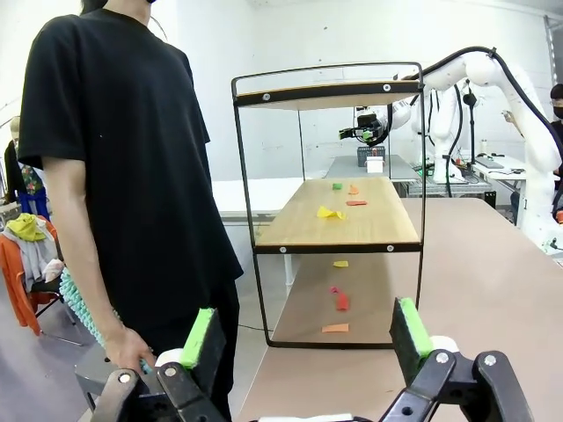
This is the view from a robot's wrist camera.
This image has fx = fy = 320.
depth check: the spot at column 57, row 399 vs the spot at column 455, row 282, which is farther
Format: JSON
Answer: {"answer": "spot at column 57, row 399"}
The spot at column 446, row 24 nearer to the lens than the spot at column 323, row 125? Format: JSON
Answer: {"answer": true}
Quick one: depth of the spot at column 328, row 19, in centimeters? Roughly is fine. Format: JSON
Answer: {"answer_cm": 281}
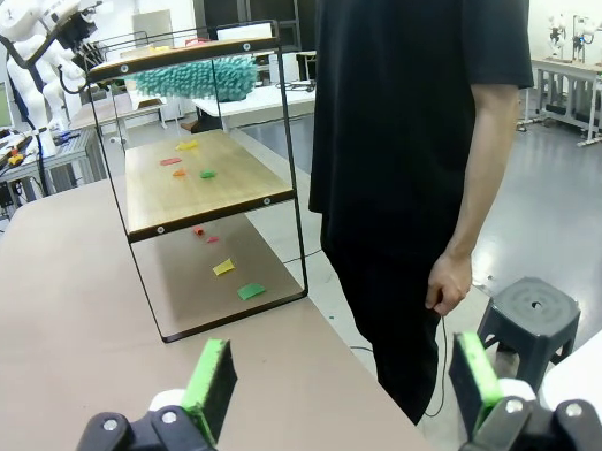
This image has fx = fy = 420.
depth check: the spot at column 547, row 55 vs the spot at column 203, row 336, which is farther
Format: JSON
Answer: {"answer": "spot at column 547, row 55"}
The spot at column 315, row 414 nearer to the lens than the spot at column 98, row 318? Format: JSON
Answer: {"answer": true}
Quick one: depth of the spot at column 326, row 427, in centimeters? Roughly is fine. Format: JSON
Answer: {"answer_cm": 38}
